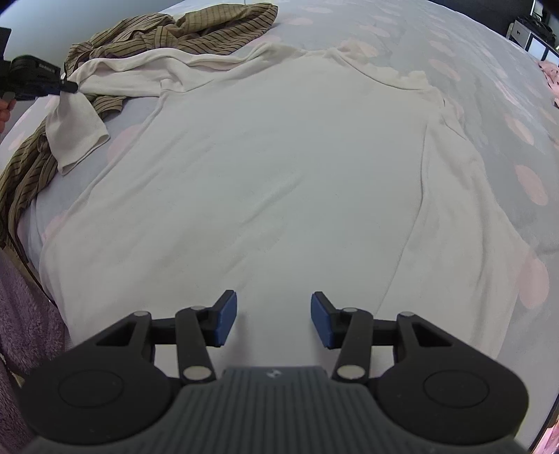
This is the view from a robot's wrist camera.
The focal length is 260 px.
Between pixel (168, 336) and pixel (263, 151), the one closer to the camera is pixel (168, 336).
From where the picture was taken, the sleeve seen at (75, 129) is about 0.28 meters away.
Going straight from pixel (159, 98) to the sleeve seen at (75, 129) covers 0.14 meters.
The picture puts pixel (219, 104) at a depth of 0.30 meters.
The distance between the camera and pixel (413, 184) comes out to 0.23 meters.
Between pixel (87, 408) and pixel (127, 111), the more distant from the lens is pixel (127, 111).
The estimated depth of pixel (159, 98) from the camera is 0.32 meters.
